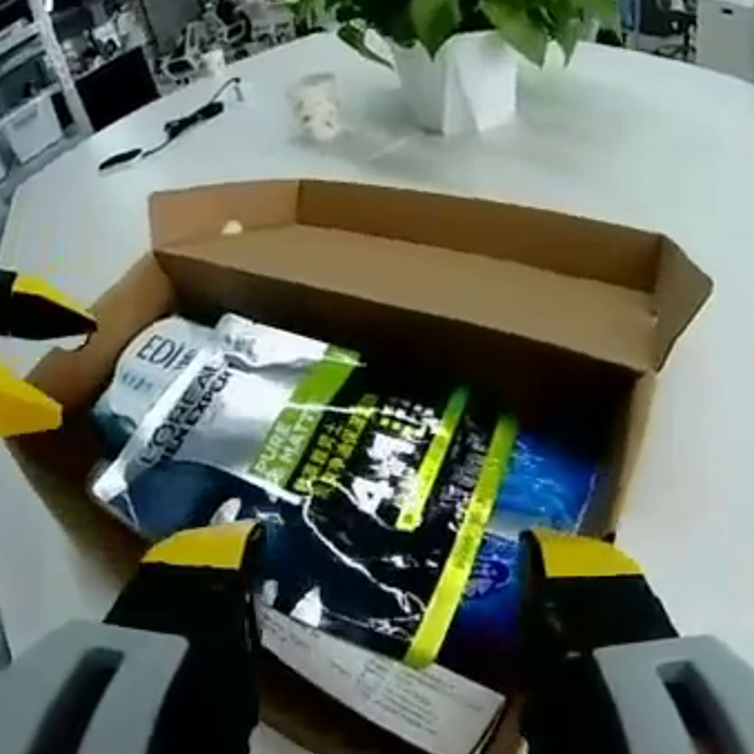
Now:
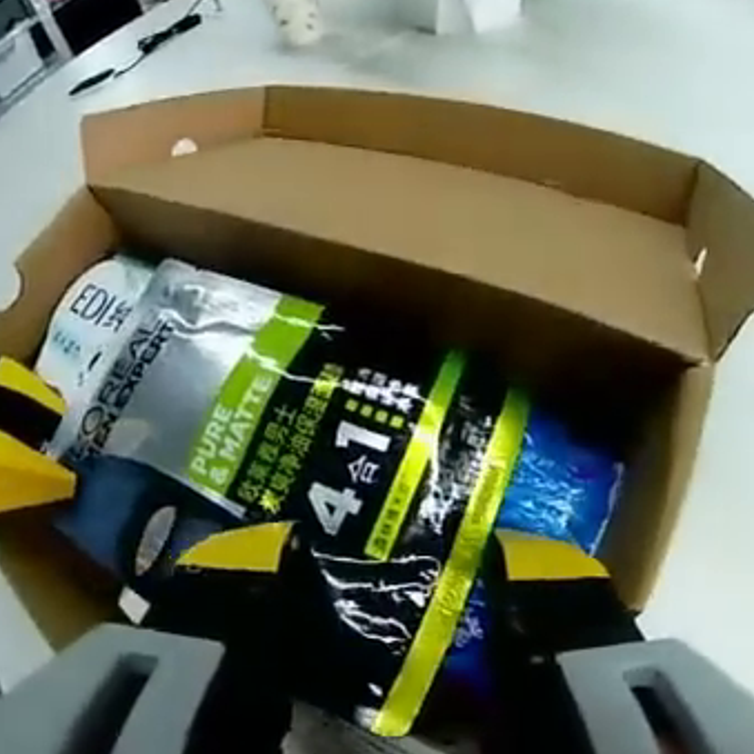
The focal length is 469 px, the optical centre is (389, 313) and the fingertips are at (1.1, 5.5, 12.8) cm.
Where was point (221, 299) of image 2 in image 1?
[275, 345]
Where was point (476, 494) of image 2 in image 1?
[480, 483]
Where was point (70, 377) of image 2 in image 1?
[140, 405]
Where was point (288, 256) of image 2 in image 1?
[324, 312]
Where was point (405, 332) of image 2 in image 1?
[425, 370]
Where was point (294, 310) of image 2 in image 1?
[338, 354]
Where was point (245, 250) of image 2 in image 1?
[290, 307]
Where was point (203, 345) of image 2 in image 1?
[262, 379]
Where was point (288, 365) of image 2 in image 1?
[334, 395]
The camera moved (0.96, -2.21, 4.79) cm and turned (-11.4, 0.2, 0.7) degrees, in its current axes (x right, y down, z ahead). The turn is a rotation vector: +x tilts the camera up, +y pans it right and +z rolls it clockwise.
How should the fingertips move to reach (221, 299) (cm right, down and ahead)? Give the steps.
In image 1: (275, 345)
Lens distortion: too large to triangulate
Depth ≈ 17.0 cm
Right of the camera ≈ -6.4 cm
Down from the camera ≈ -0.6 cm
Offset = (right, down, depth) − fingertips = (-6.4, -0.6, 17.0) − (1.1, 5.5, 12.8) = (-7.5, -6.1, 4.2) cm
Between the fingers? no
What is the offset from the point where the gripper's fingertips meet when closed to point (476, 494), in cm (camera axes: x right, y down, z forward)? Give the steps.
In image 1: (480, 483)
Lens distortion: small
With the camera's turn undone = (480, 483) rotated by (11.4, -0.2, -0.7) degrees = (475, 382)
Disparity in y = 382 − 494 = -112 px
Pixels from centre = 382 − 313 = 69 px
Depth = (focal length × move down − pixels from centre × move ahead) ÷ disparity = (469 × (-2.21) − 69 × 4.79) ÷ (-112) = (-1036.49 − 330.51) ÷ (-112) = -1367 ÷ (-112) = 12.2 cm
Right of the camera ≈ 2.4 cm
Down from the camera ≈ 5.0 cm
Offset = (right, down, depth) − fingertips = (2.4, 5.0, 12.2) − (1.1, 5.5, 12.8) = (1.3, -0.5, -0.6) cm
Between the fingers? yes
